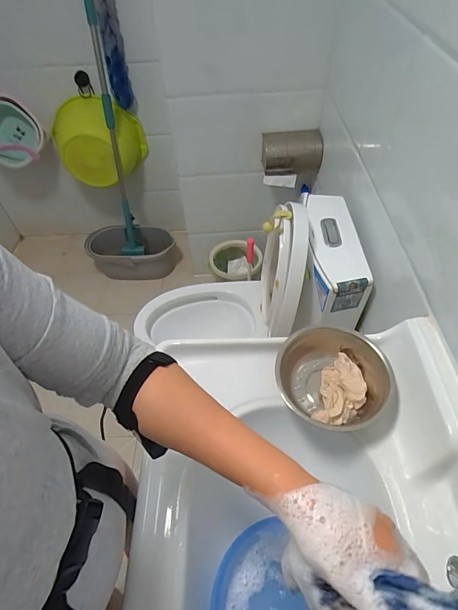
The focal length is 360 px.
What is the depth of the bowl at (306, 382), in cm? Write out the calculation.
Opposite edges: (275, 379), (393, 379)
Real span ≈ 20.9 cm
Apparent span = 393 − 275 = 118 px
Distance from the camera = focal length × real span / apparent span = 360 × 20.9 / 118 = 63.8 cm
